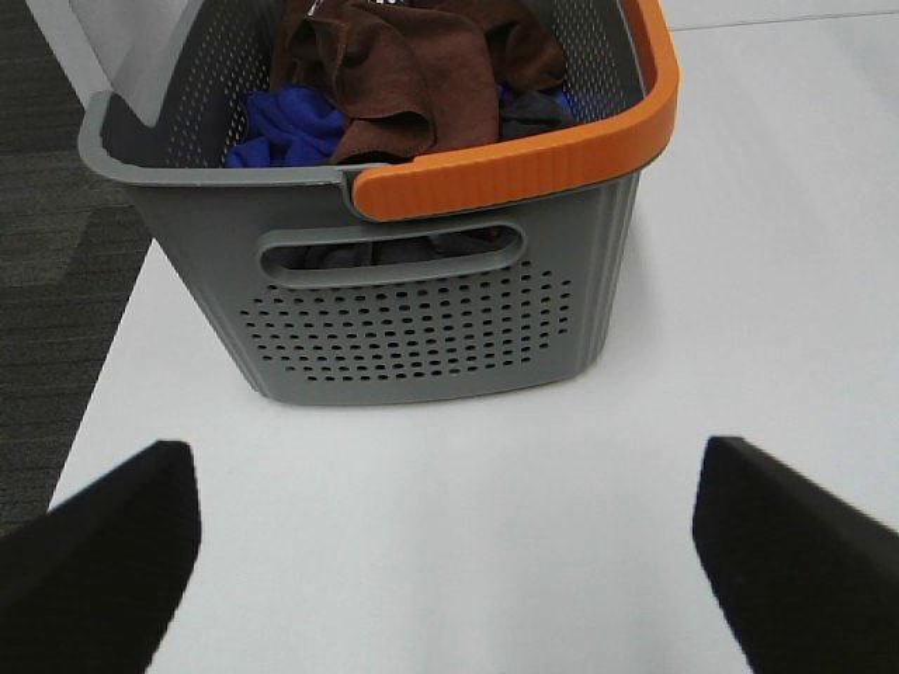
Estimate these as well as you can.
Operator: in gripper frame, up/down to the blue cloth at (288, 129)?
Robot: Move 16 millimetres up.
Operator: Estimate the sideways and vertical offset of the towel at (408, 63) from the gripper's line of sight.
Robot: Move 20 millimetres left and 59 millimetres up.
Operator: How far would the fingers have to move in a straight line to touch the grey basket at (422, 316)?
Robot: About 233 millimetres from the grey basket at (422, 316).
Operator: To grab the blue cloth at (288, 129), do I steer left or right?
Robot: Left!
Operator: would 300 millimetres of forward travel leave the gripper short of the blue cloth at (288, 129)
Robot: yes
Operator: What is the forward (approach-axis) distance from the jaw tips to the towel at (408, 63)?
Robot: Roughly 376 millimetres ahead of the tips.
